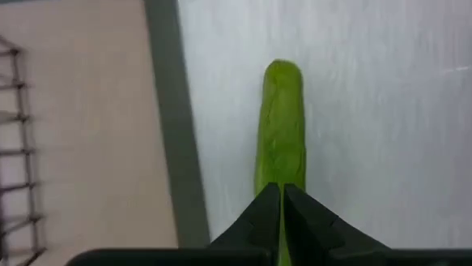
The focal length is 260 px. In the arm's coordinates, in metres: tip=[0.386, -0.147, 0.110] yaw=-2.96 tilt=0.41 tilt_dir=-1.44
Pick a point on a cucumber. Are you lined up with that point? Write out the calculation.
Cucumber: at (282, 148)
Going straight down, the gripper lands at: (268, 180)
Gap right in the picture ≈ 0.006 m
Gap up in the picture ≈ 0.023 m
Picture right, in the arm's axes = (cos(yaw), sin(yaw)) = (cos(-2.96), sin(-2.96)) = (-0.984, -0.181)
Picture up, in the arm's axes = (-sin(yaw), cos(yaw)) = (0.181, -0.984)
Move = gap right × picture right + gap up × picture up = 0.006 × (-0.984, -0.181) + 0.023 × (0.181, -0.984) = (-0.002, -0.024) m
Goal = tip + move = (0.386, -0.147) + (-0.002, -0.024) = (0.384, -0.171) m
Distance to move = √((-0.002)² + (-0.024)²) = 0.024 m
Lined up (within 0.02 m)? 0.024 ≥ 0.02, so no
